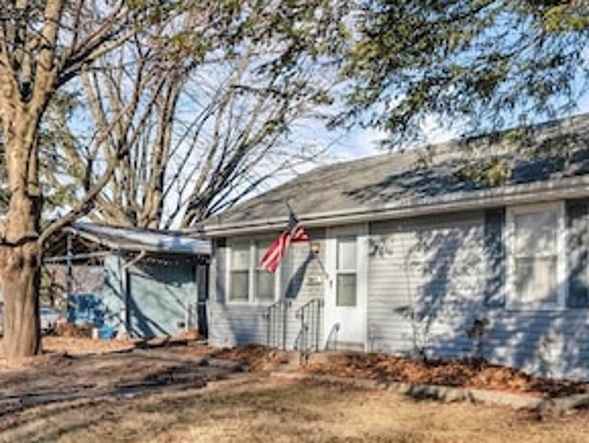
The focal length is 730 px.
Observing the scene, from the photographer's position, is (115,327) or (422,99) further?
(115,327)

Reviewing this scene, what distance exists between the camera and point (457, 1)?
20.1ft

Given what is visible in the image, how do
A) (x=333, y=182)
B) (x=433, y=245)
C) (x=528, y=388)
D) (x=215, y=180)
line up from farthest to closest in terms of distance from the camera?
(x=215, y=180) > (x=333, y=182) > (x=433, y=245) > (x=528, y=388)

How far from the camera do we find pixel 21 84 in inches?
522

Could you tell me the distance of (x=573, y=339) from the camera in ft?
33.1

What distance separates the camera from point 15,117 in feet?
42.9

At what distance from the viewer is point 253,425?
747cm

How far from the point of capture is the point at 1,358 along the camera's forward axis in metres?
13.9

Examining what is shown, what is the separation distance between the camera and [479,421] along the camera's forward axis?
7630mm

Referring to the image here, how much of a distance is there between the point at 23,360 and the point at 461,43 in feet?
33.2

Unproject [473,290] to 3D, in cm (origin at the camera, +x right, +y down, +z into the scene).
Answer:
(282, 107, 1147)

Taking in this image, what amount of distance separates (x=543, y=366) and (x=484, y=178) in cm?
399

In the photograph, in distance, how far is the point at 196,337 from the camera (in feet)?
64.5

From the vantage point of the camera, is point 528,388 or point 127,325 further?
point 127,325

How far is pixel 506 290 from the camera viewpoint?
1094 cm

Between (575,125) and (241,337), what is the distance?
7960 mm

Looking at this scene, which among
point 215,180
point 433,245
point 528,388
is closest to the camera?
point 528,388

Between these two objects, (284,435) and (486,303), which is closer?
(284,435)

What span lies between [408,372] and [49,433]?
18.1ft

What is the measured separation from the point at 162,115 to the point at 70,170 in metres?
3.40

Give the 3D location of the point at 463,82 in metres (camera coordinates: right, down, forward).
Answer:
(1.65, -1.35, 6.99)

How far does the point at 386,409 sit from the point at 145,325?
13.7 meters

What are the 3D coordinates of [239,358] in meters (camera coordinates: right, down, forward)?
(-0.99, 2.48, 13.82)
